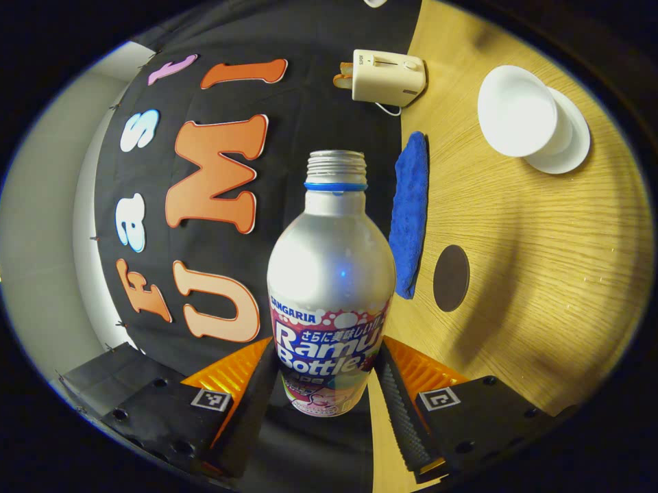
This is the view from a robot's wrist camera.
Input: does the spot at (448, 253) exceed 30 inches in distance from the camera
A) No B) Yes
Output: A
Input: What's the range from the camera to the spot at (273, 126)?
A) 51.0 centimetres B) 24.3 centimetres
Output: A
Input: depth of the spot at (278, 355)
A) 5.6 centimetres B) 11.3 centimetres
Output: B
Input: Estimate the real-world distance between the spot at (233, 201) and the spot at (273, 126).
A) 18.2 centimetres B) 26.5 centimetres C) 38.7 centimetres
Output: B
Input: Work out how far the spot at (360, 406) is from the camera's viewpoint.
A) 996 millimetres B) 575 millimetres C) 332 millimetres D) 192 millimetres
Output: B
